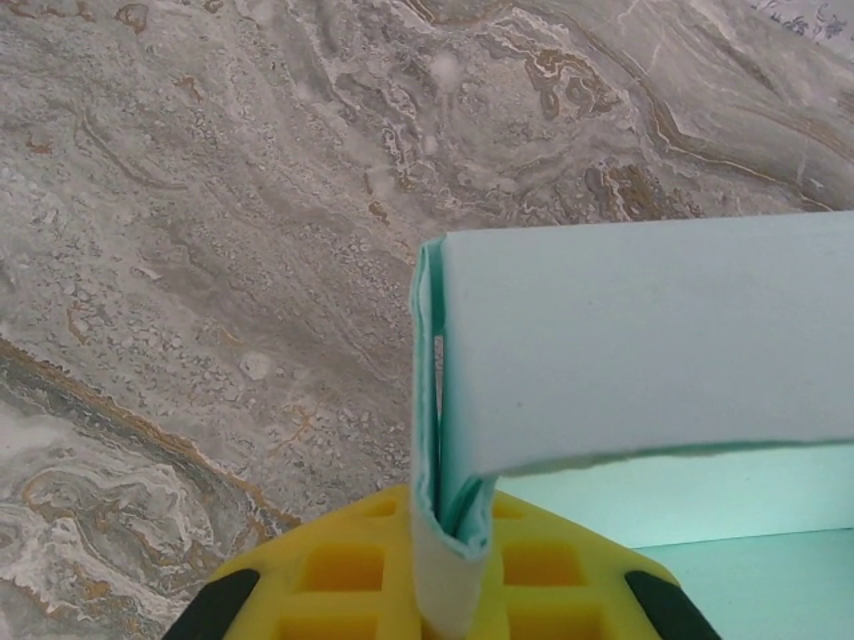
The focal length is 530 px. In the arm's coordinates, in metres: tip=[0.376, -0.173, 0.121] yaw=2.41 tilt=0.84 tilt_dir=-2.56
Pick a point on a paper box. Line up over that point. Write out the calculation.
Paper box: at (641, 347)
Going straight down, the gripper lands at: (440, 517)
Gap right in the picture ~ 0.008 m
Gap up in the picture ~ 0.018 m
Picture right, in the arm's axes = (cos(yaw), sin(yaw)) = (cos(2.41), sin(2.41)) = (-0.744, 0.668)
Picture up, in the arm's axes = (-sin(yaw), cos(yaw)) = (-0.668, -0.744)
Move = gap right * picture right + gap up * picture up = 0.008 * (-0.744, 0.668) + 0.018 * (-0.668, -0.744) = (-0.018, -0.008) m
Goal = tip + move = (0.376, -0.173) + (-0.018, -0.008) = (0.358, -0.181) m
Distance to move = sqrt((-0.018)**2 + (-0.008)**2) = 0.01970 m
Lined up already (within 0.02 m)? 0.01970 < 0.02, so yes
